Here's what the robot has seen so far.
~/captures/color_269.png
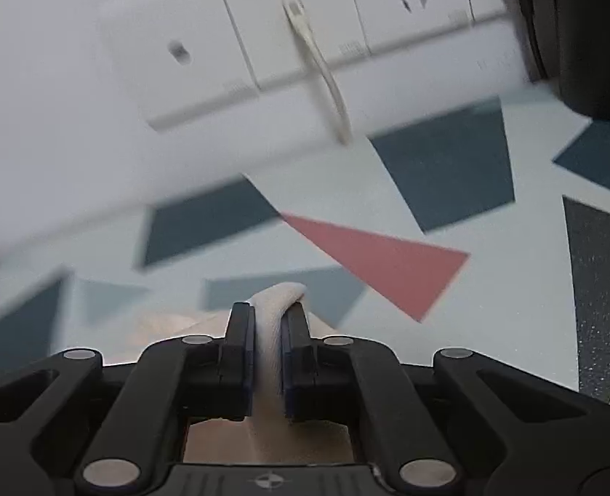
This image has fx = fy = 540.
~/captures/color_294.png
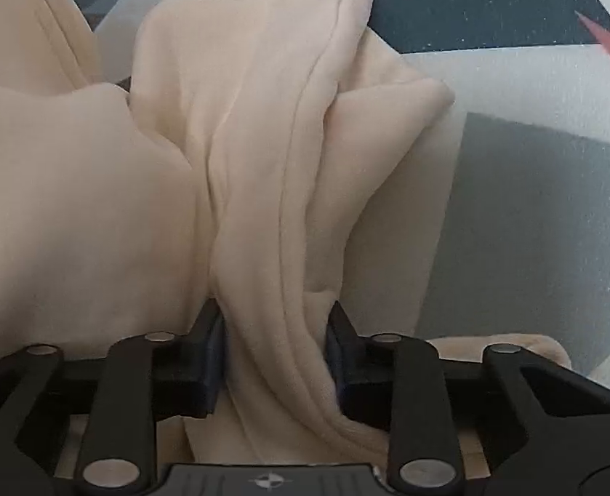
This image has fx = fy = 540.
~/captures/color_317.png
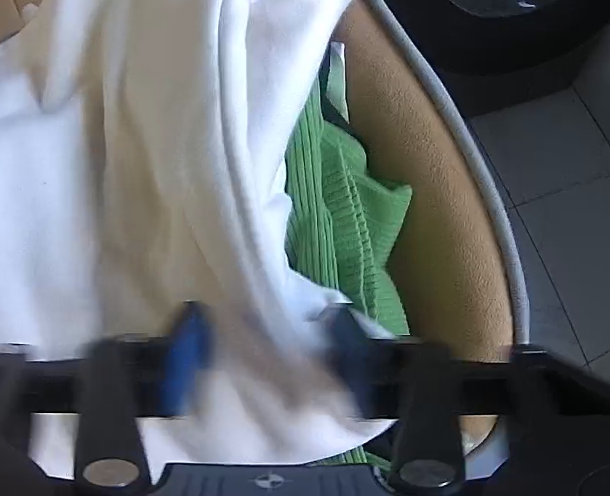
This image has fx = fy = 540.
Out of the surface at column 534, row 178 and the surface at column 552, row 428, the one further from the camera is the surface at column 534, row 178.
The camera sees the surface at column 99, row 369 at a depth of 3.2 inches.
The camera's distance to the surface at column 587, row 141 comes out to 37.5 inches.
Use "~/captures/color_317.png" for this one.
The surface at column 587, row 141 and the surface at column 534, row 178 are 6.0 inches apart.
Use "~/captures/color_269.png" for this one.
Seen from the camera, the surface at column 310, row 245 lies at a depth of 13.3 inches.
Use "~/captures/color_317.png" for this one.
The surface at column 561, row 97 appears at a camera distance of 38.4 inches.
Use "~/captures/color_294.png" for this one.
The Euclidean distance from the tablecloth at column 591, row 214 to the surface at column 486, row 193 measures 1.5 inches.
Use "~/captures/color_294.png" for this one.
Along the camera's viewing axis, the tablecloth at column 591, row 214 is 6.5 inches out.
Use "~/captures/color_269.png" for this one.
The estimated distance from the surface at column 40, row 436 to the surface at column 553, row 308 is 9.7 inches.
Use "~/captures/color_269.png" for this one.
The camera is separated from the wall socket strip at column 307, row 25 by 13.6 inches.
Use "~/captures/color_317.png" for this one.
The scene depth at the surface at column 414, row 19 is 23.7 inches.
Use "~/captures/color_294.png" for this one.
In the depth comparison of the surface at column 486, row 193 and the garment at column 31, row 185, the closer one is the garment at column 31, row 185.
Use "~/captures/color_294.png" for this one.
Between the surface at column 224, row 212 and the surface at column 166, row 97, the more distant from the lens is the surface at column 166, row 97.
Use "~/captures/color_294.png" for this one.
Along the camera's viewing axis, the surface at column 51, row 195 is 4.1 inches out.
